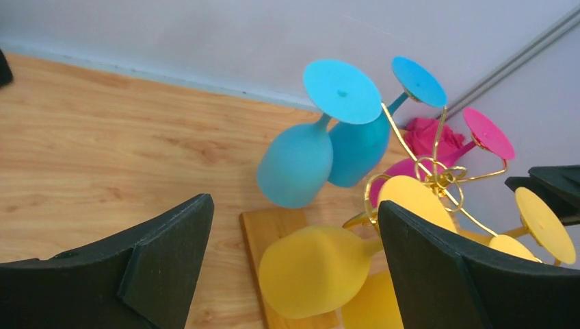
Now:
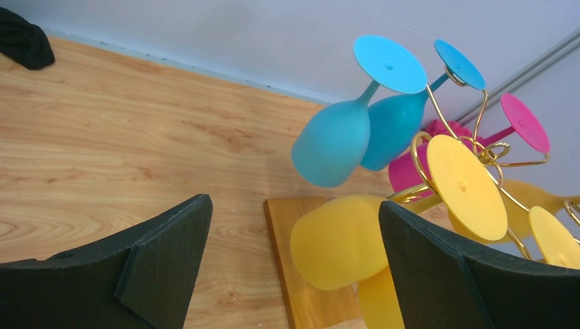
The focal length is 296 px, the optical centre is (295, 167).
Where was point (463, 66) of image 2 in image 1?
[424, 82]
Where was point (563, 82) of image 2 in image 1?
[538, 80]
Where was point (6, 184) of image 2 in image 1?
out of view
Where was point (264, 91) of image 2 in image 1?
[239, 98]
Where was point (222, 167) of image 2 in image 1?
[196, 182]
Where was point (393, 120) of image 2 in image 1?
[359, 136]
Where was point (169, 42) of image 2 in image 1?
[137, 53]
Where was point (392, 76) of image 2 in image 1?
[345, 104]
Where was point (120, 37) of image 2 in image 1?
[85, 50]
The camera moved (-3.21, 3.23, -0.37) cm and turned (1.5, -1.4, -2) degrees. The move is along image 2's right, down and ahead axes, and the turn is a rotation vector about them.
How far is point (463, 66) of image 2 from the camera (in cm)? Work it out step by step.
Same point in image 1: (424, 82)
Lens distortion: small
Corrected for the turn = (424, 82) rotated by (-1.5, 1.4, 2) degrees = (435, 94)
Disparity in x = 435 - 463 = -28 px
Pixels from centre = 435 - 295 = 140 px
Depth = (focal length * move right - pixels from centre * move ahead) / disparity = (296 * (-3.21) - 140 * (-0.37)) / (-28) = (-950.16 - (-51.8)) / (-28) = -898.36 / (-28) = 32.1 cm
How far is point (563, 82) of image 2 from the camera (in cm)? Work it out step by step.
Same point in image 1: (538, 80)
Lens distortion: small
Corrected for the turn = (538, 80) rotated by (-1.5, 1.4, 2) degrees = (551, 95)
Disparity in y = 95 - 82 = 13 px
Pixels from centre = 95 - 167 = -72 px
Depth = (focal length * move down - pixels from centre * move ahead) / disparity = (296 * 3.23 - (-72) * (-0.37)) / 13 = (956.08 - 26.64) / 13 = 929.44 / 13 = 71.5 cm
